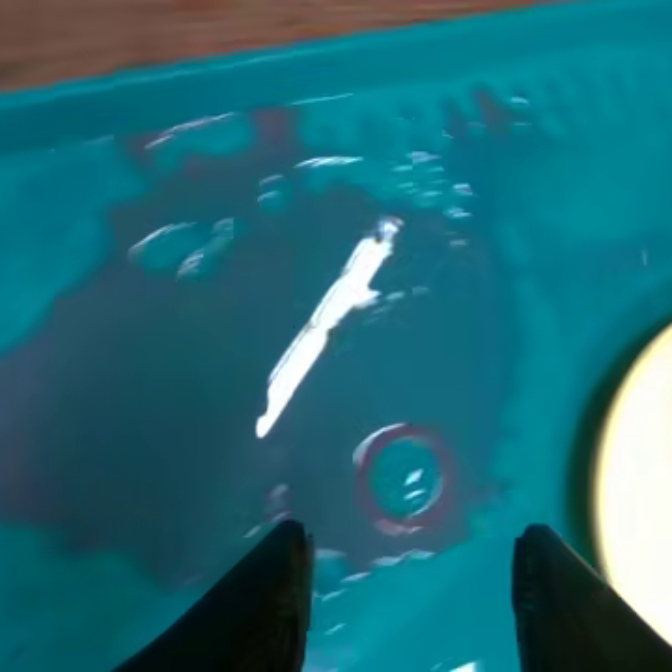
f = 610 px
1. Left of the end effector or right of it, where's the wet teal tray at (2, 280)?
left
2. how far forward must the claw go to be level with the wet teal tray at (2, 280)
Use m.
0.121
